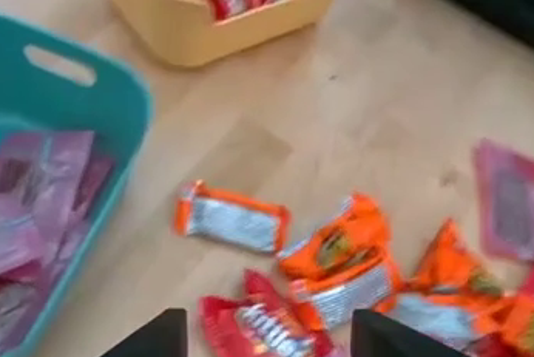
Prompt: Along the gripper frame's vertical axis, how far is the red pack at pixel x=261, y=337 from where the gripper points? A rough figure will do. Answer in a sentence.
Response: To line the gripper up with the red pack at pixel x=261, y=337 in its own frame, it must move 0.10 m down.

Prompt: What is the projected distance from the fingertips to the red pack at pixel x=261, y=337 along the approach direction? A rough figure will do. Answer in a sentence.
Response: The red pack at pixel x=261, y=337 lies ahead of the gripper tips, along the gripper axis, by 0.17 m.

